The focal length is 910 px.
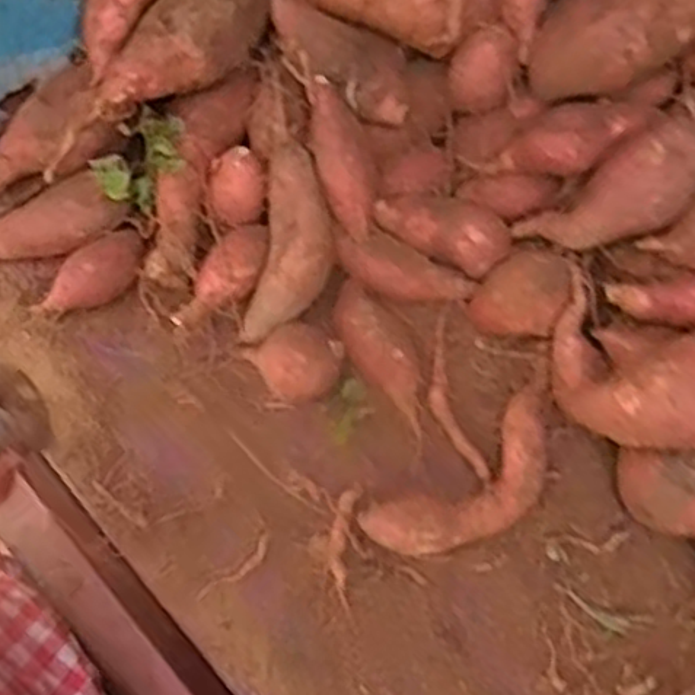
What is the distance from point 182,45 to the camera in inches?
24.19

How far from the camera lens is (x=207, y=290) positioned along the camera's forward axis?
0.631 m

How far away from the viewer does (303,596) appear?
1.976ft

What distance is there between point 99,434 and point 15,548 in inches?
3.92

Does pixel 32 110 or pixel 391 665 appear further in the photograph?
pixel 32 110

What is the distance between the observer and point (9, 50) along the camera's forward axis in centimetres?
62.4

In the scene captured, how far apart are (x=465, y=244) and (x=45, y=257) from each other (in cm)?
30.9

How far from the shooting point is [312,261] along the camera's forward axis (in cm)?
62.1

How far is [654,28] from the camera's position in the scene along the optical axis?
0.591m

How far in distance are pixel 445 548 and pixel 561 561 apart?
0.085 m

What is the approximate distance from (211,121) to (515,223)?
0.234 m

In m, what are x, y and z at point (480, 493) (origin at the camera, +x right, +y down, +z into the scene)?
(0.090, 0.099, 0.618)

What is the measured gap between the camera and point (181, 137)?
2.158 ft

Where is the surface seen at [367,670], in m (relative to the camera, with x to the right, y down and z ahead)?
(0.013, 0.213, 0.592)

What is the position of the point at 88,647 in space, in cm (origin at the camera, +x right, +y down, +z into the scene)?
(-17.4, 20.1, 59.9)

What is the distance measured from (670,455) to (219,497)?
302 mm

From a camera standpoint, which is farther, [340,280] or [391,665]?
[340,280]

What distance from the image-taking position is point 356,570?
0.607 metres

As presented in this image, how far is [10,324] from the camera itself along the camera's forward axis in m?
0.667

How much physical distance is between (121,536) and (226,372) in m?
0.135
